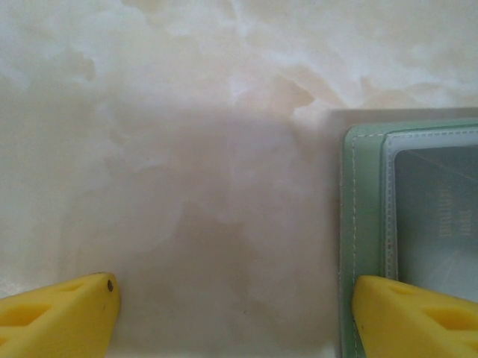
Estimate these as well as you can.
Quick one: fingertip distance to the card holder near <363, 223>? roughly 0.046 metres
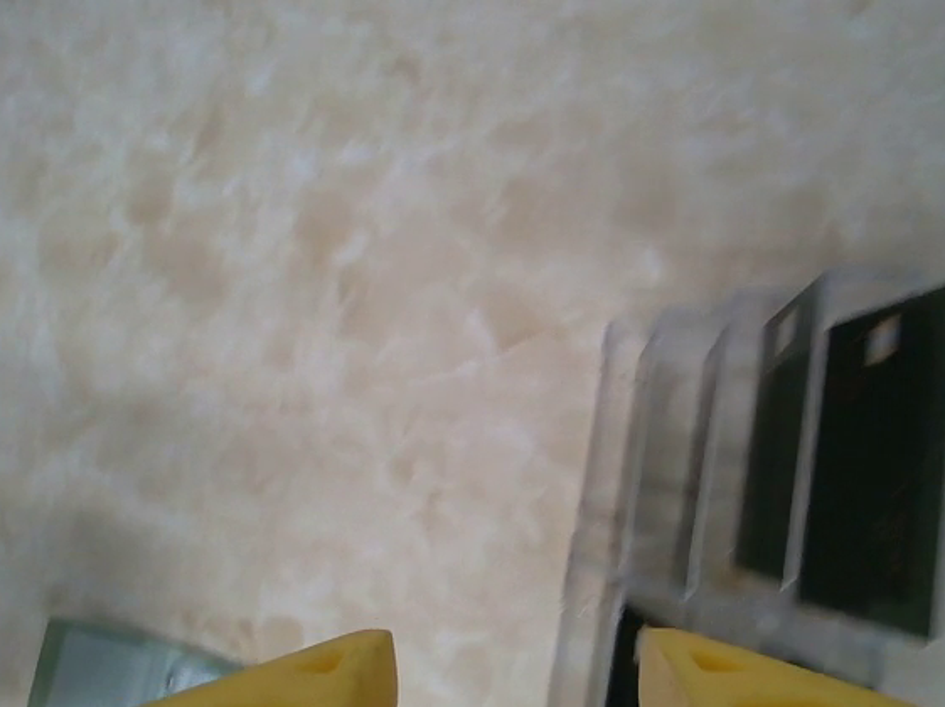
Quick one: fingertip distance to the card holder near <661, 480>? roughly 0.197 metres
